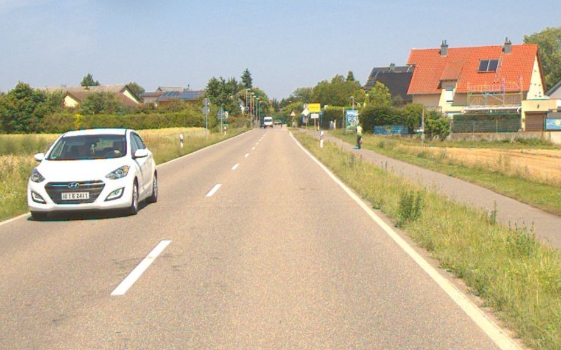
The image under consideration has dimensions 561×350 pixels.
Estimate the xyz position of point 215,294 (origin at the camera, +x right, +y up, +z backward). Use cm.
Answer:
(-58, -101, -883)

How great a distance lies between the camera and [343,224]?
14.9 meters

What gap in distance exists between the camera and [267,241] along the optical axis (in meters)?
12.8

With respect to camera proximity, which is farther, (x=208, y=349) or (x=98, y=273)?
(x=98, y=273)

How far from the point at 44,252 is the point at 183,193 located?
973cm

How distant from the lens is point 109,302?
8.43 m

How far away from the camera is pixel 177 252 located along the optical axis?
11656mm

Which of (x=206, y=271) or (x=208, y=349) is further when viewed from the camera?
(x=206, y=271)

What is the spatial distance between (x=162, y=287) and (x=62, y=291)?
90cm

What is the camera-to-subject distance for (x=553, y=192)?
25410 mm

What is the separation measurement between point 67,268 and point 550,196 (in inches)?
656

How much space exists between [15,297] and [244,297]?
2.06m

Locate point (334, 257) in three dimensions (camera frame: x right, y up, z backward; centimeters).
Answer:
(62, -89, -1118)

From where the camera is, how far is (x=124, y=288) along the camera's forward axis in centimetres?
918

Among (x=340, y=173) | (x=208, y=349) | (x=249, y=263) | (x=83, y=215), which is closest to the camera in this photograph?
(x=208, y=349)

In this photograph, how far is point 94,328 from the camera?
7.47 m

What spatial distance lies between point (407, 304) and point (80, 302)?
9.14ft

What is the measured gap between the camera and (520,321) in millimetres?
7448

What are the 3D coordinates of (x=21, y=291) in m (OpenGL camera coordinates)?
(-2.40, -1.03, -9.22)

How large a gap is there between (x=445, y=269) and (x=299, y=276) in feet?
5.42

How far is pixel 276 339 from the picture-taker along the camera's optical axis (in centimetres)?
705

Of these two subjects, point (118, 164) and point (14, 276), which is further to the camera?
point (118, 164)

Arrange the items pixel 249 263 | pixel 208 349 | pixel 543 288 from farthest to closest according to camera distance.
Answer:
1. pixel 249 263
2. pixel 543 288
3. pixel 208 349
